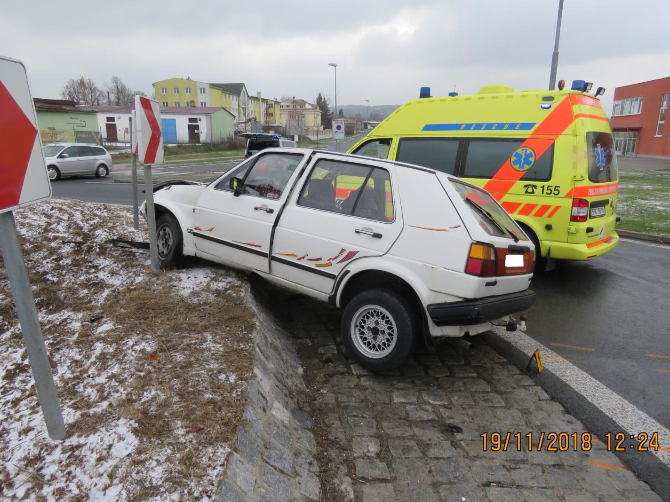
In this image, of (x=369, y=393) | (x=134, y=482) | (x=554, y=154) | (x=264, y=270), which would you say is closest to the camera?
(x=134, y=482)

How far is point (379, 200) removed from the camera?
396cm

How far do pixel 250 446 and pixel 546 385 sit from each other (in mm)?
2620

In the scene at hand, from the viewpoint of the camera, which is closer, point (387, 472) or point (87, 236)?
point (387, 472)

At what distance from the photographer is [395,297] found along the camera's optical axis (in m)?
3.68

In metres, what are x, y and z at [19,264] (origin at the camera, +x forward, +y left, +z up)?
(2.10, 1.45, -0.06)

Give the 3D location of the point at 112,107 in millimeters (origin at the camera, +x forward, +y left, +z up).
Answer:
(57422, 27967, 18040)

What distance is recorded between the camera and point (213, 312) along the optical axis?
417 centimetres

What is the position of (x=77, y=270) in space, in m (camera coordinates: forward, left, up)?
(4.95, 2.78, -0.22)

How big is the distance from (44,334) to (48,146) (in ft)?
65.5

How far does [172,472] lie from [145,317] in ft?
6.51

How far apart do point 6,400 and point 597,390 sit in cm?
427

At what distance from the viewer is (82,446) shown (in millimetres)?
2353

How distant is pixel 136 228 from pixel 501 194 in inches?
211

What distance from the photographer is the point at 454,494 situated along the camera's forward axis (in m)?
2.67

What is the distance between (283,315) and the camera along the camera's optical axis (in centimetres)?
504

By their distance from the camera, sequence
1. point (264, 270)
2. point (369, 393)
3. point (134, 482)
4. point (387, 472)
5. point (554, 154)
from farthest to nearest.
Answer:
point (554, 154), point (264, 270), point (369, 393), point (387, 472), point (134, 482)

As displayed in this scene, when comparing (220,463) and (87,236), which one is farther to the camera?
(87,236)

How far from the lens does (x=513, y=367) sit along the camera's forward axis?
4213mm

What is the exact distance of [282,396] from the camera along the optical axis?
3.28 meters

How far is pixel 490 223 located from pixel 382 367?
4.94ft

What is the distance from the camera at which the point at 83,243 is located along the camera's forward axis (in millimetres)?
5727
